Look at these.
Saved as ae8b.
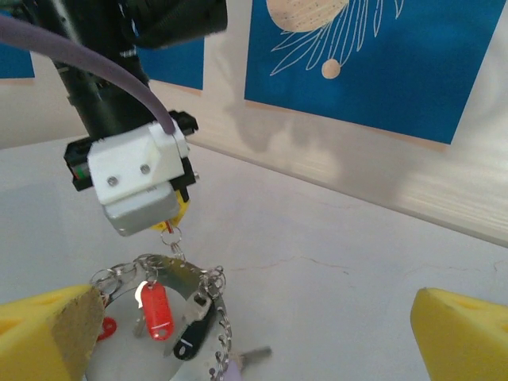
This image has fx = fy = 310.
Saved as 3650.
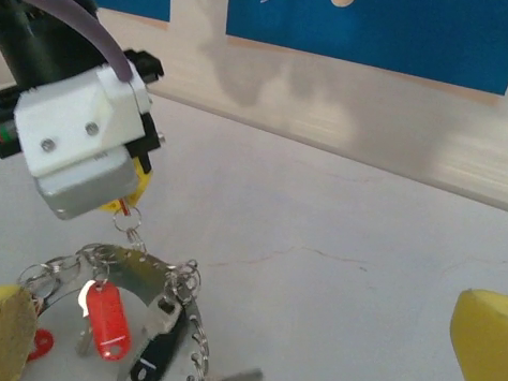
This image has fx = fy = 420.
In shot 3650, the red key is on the left.
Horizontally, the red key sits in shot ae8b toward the left.
